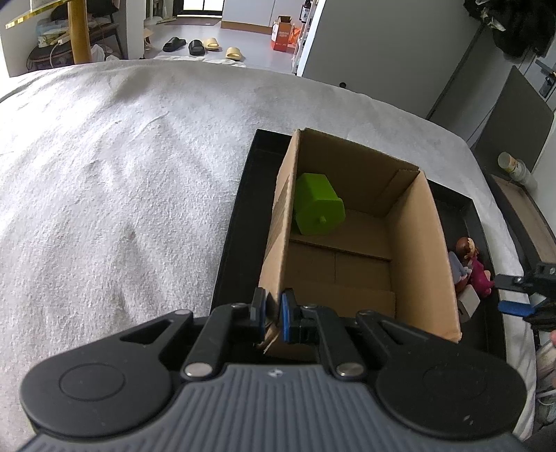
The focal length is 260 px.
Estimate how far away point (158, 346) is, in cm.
6.4
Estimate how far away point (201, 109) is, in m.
0.407
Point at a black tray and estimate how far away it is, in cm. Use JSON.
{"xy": [250, 222], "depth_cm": 28.6}
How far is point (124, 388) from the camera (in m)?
0.046
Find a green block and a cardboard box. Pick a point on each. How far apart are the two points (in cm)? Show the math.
Green block: at (319, 211), depth ≈ 26.2 cm
Cardboard box: at (282, 25), depth ≈ 154.7 cm
Difference across the image ≈ 159.3 cm
Depth difference = 154.7 − 26.2 = 128.5 cm
Distance = √(difference across the image² + depth difference²) = √(159.3² + 128.5²) = 204.7 cm
